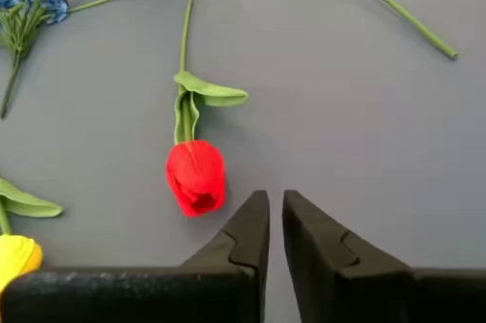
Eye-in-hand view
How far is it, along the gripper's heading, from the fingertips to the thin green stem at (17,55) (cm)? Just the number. 31.5
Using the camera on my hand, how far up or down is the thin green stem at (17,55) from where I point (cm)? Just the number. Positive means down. -3.3
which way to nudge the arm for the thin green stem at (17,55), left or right left
